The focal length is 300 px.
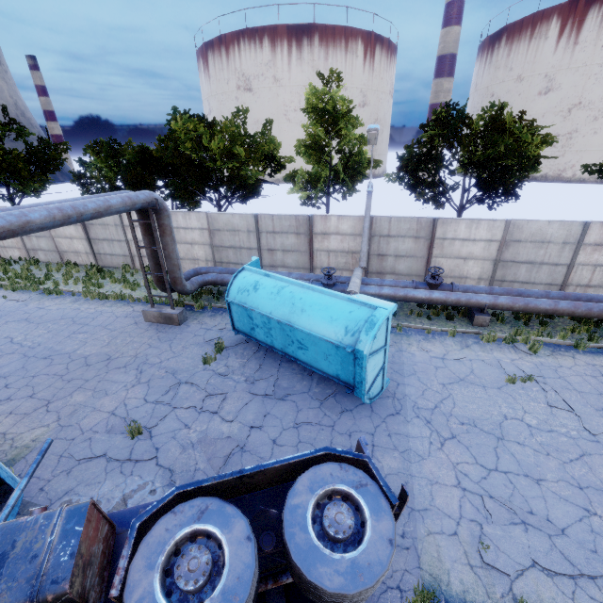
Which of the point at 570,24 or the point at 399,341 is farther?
the point at 570,24

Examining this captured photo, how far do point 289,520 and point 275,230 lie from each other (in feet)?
45.5

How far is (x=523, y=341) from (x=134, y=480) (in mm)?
12951

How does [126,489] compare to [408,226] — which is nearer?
[126,489]

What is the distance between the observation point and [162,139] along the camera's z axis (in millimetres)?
16656

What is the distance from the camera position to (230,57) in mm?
68000

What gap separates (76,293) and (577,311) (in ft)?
74.6

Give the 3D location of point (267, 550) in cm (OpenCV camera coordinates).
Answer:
(-41, 300, 362)

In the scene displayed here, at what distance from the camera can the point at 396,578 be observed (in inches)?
199

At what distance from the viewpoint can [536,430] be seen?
7.69 metres

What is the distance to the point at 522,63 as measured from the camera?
6316 cm

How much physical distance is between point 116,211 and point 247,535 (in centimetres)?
971

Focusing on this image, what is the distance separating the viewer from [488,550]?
532cm

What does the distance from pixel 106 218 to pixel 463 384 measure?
20381mm

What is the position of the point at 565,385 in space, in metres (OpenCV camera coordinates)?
(7.98, 2.55, 9.11)

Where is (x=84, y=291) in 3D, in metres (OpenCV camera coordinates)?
(-11.13, -0.51, 15.45)

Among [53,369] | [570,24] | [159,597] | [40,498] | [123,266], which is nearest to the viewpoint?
[159,597]

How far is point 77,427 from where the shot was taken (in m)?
8.05

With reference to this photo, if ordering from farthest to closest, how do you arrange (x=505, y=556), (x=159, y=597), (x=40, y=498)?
(x=40, y=498)
(x=505, y=556)
(x=159, y=597)

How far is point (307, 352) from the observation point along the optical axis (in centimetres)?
891

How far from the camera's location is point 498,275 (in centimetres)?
1409

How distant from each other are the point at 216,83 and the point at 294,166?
27464mm

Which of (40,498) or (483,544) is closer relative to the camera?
(483,544)
